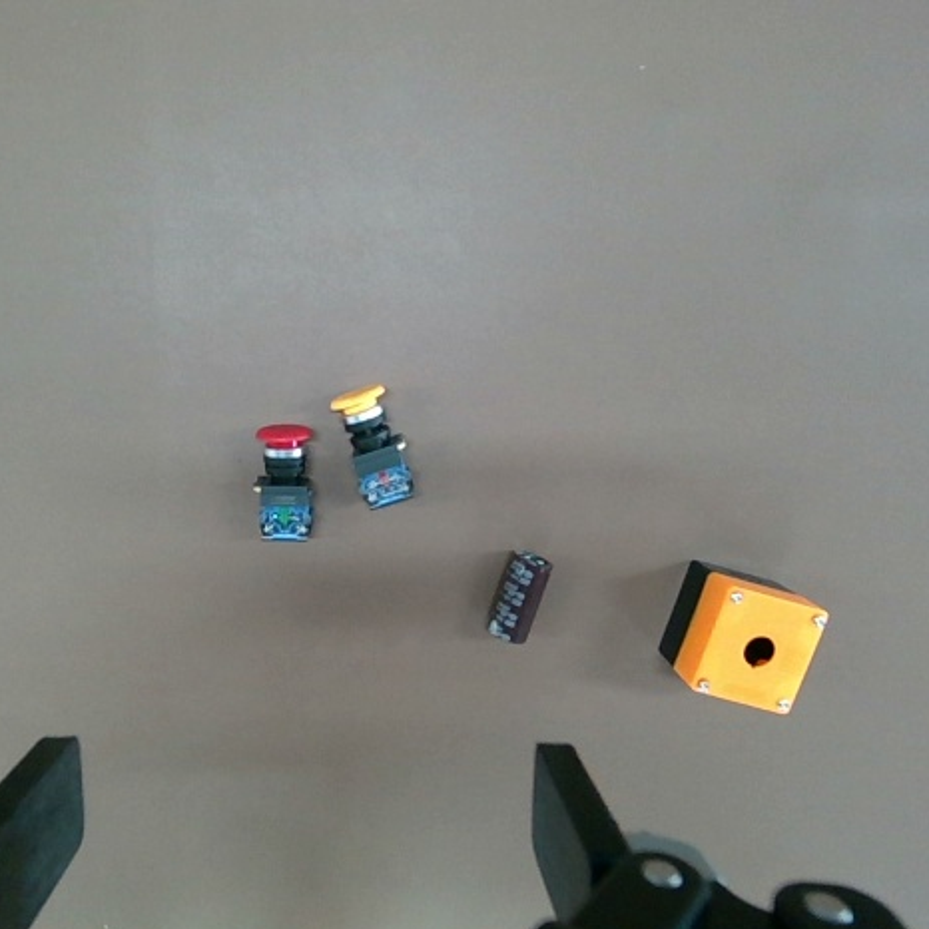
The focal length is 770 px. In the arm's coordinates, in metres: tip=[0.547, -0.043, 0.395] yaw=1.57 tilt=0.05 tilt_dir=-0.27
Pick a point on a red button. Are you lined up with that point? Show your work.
Red button: pixel (278, 437)
Spot straight below the gripper: (351, 476)
Gap right in the image: about -0.049 m
Gap up in the image: about 0.032 m
Image right, in the arm's axes = (cos(yaw), sin(yaw)) = (cos(1.57), sin(1.57)) = (0.001, 1.000)
Image up, in the arm's axes = (-sin(yaw), cos(yaw)) = (-1.000, 0.001)
Move = gap right * image right + gap up * image up = -0.049 * (0.001, 1.000) + 0.032 * (-1.000, 0.001) = (-0.032, -0.049) m
Target = tip + move = (0.547, -0.043) + (-0.032, -0.049) = (0.515, -0.092) m
Length of the move = sqrt((-0.032)^2 + (-0.049)^2) = 0.059 m
Lined up (within 0.02 m)? 0.059 >= 0.02, so no
